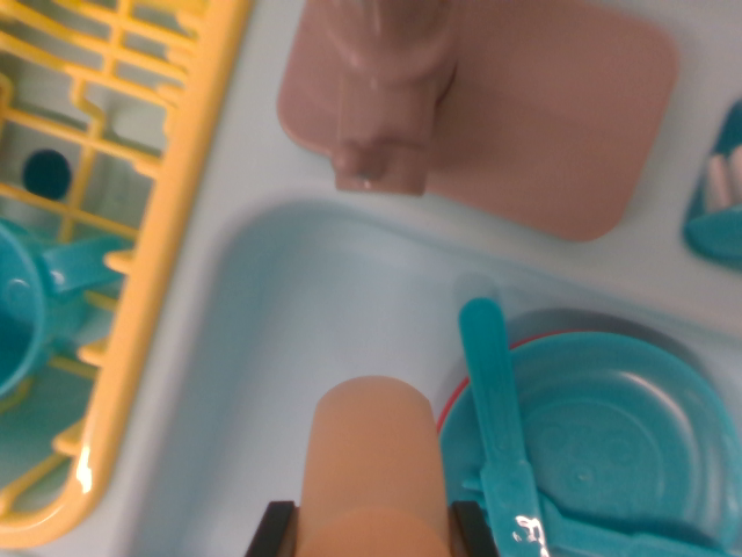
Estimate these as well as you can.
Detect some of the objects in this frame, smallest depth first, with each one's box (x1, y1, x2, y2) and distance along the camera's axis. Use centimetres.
brown toy faucet: [310, 0, 460, 195]; 11.8 cm
brown toy faucet: [296, 377, 451, 557]; 12.6 cm
yellow dish rack: [0, 0, 250, 548]; 17.7 cm
teal plastic cup: [0, 219, 128, 398]; 20.1 cm
teal plastic fork: [459, 298, 548, 557]; 23.3 cm
teal plastic plate: [441, 332, 742, 548]; 23.6 cm

